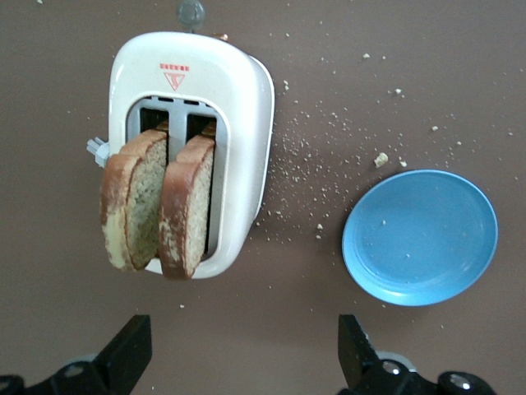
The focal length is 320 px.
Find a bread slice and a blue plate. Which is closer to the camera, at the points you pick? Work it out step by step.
Bread slice: at (134, 172), depth ≈ 22.3 cm
Blue plate: at (421, 234), depth ≈ 43.7 cm
Depths: 22.3 < 43.7
Closer: bread slice
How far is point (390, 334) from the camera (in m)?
0.499
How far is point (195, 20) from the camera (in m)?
0.256
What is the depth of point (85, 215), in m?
0.481
